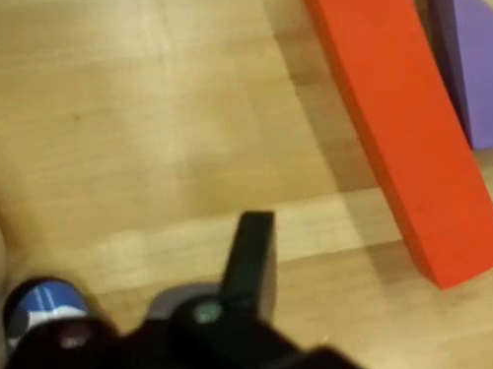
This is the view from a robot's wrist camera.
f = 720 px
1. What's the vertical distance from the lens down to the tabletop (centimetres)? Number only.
33.1
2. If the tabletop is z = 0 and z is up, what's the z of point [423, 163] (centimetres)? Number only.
3.7
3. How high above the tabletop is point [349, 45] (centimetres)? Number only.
3.6
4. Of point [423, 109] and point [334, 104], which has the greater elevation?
point [423, 109]
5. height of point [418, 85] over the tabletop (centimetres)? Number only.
3.7
